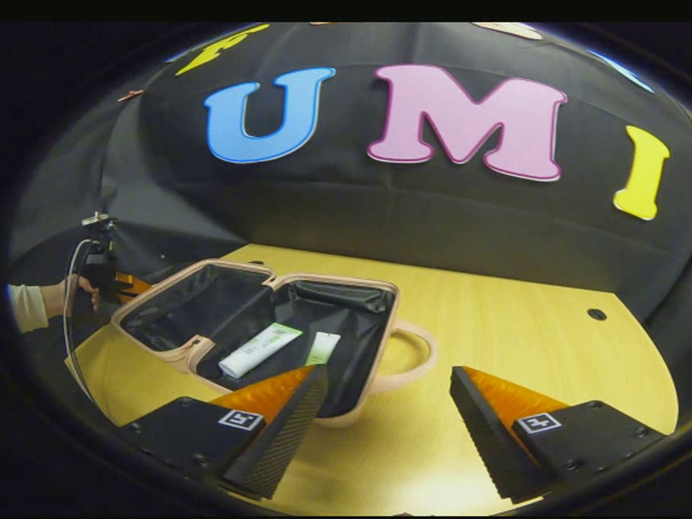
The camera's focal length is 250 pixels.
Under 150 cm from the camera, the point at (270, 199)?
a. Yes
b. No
a
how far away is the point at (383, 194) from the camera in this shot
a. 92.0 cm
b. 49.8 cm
b
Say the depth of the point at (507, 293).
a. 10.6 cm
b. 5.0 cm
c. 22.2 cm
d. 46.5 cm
d
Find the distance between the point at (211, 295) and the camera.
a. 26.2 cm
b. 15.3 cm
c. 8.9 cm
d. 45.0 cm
d
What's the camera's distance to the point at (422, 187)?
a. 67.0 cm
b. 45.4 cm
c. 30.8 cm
b
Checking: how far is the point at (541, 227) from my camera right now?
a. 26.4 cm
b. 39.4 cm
b
